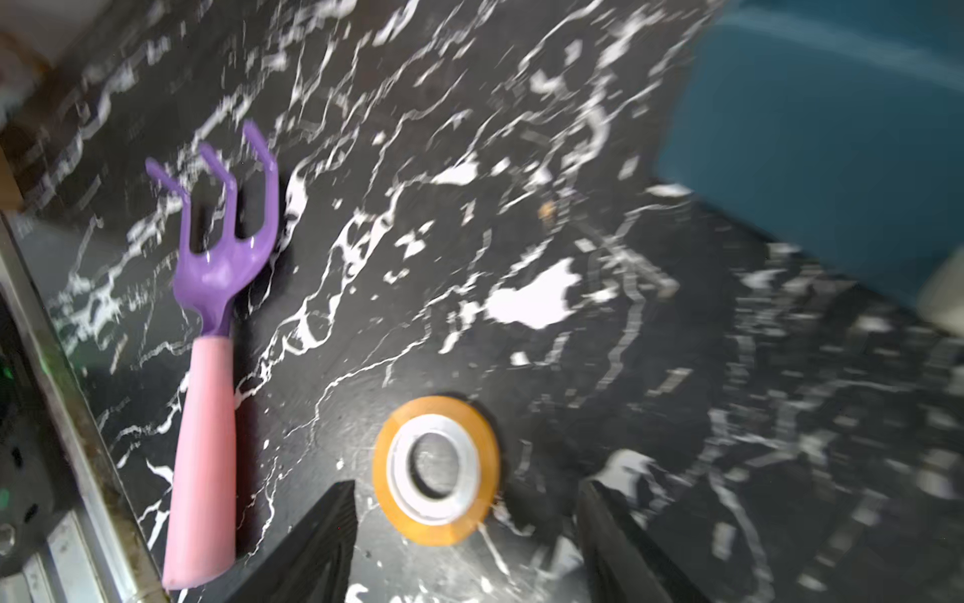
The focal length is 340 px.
1. how far the orange tape roll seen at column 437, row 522 from gripper fingers
(A) 5.1 cm (B) 3.2 cm (C) 13.1 cm (D) 8.1 cm
A
